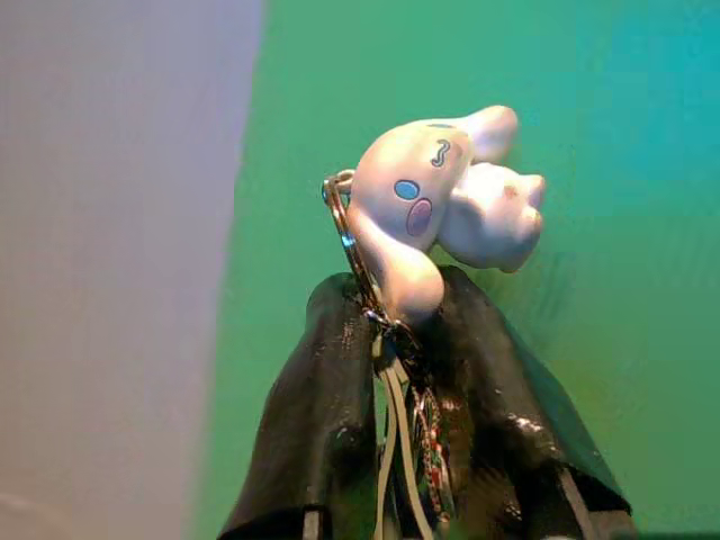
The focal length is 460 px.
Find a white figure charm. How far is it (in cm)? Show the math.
Position in the image: (429, 186)
Edge pixels: (411, 123), (473, 265)
Apparent size = sqrt((473 - 411)**2 + (265 - 123)**2) = 155 px
Real size ~ 3.2 cm
Depth = focal length * real size / apparent size = 460 * 3.2 / 155 = 9.5 cm
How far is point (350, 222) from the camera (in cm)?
8.9
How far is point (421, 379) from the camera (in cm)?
8.2
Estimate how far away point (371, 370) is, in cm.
7.0
